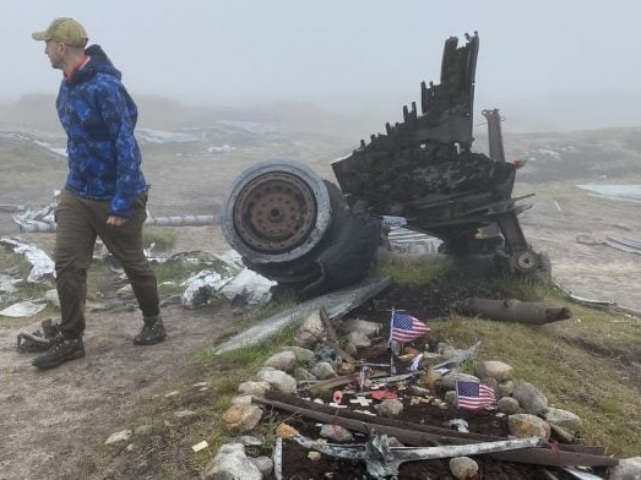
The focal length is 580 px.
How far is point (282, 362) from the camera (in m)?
3.97
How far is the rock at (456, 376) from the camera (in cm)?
357.6
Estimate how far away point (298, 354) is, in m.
4.16
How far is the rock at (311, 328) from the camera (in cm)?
455.1
